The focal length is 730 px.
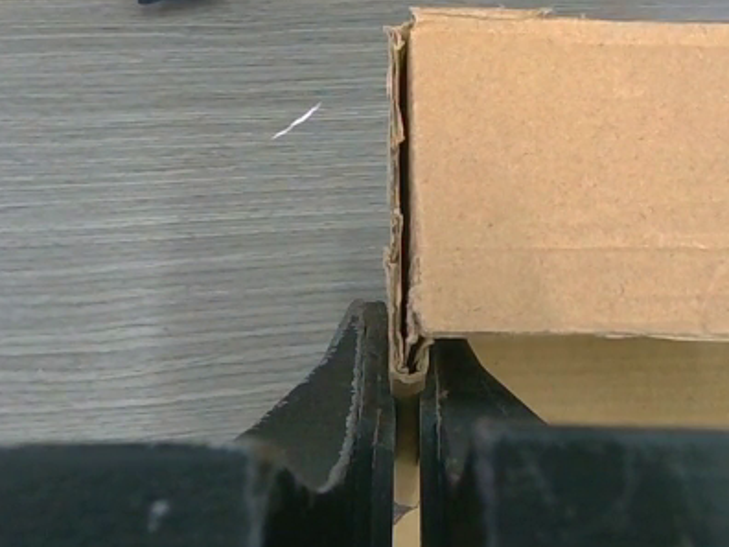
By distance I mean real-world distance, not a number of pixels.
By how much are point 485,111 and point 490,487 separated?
0.08 metres

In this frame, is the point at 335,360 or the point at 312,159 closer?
the point at 335,360

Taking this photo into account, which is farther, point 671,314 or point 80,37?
point 80,37

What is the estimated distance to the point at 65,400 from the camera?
251 mm

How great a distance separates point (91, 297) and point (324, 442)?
207 millimetres

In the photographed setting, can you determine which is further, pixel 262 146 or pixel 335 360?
pixel 262 146

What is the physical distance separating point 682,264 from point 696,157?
0.060 ft

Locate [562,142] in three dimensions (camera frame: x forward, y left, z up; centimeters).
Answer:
(10.3, -2.9, 1.9)

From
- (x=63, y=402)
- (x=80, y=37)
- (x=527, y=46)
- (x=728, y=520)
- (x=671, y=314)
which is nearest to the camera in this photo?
(x=728, y=520)

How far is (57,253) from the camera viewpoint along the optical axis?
27.2 centimetres

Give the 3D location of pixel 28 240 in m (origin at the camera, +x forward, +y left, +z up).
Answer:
(0.274, 0.123, 0.012)

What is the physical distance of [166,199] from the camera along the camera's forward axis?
0.28 meters

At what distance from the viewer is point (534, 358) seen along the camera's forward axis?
198 mm

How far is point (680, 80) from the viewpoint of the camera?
10.7 cm

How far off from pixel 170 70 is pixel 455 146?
0.771 ft

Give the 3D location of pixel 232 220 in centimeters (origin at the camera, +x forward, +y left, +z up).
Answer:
(27.9, 5.0, 2.0)

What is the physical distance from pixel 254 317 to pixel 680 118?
18.5 cm

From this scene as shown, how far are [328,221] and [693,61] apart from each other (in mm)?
183

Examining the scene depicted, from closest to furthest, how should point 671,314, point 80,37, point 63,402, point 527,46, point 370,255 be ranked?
point 671,314, point 527,46, point 63,402, point 370,255, point 80,37

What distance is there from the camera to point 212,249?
0.27 m

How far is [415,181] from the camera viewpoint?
0.330 feet

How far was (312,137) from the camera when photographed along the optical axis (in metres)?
0.29

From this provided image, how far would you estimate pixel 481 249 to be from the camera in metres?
0.10
